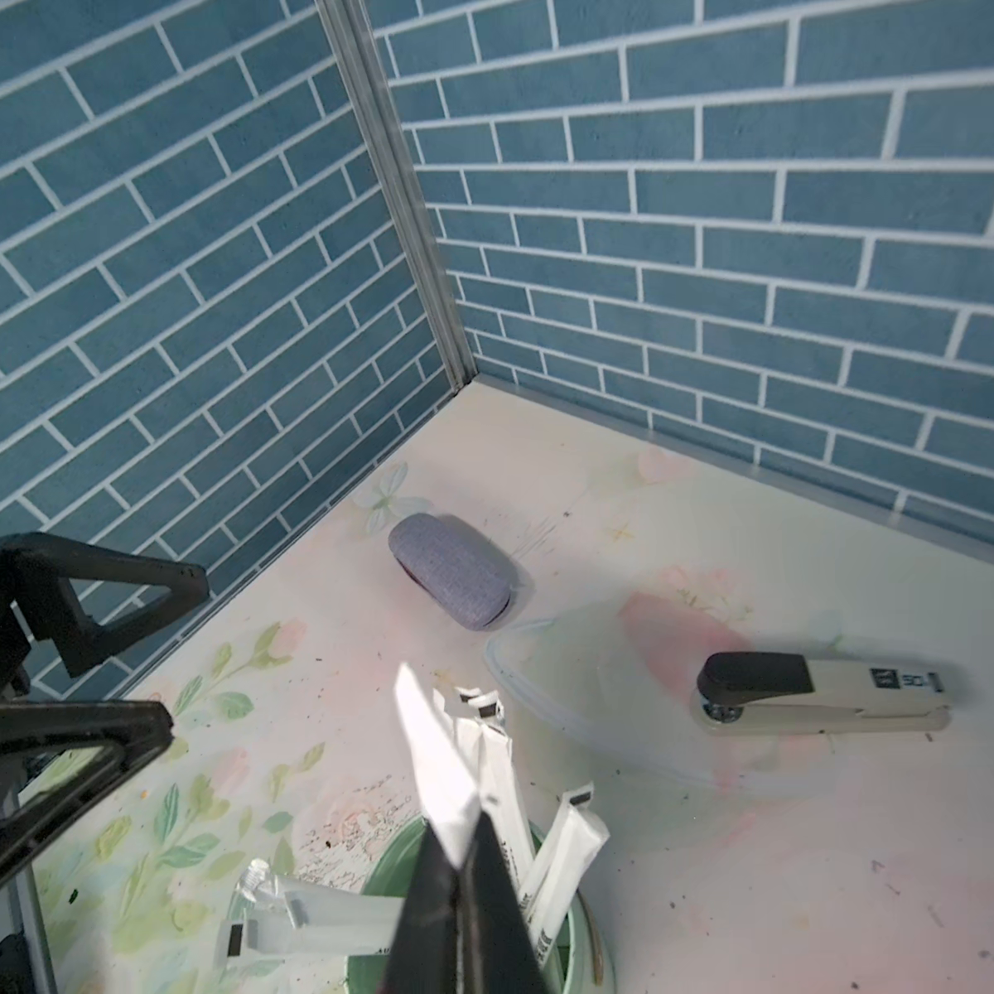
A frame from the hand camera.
If the stapler is the reference, is the grey case at [440, 557] farther from the camera or closer? Answer: Farther.
Is the grey case at [440, 557] under 0.1m wide? Return a boolean. Answer: True
To bring the grey case at [440, 557] to the stapler, is the motion to the right or to the left in the image? Answer: Right.
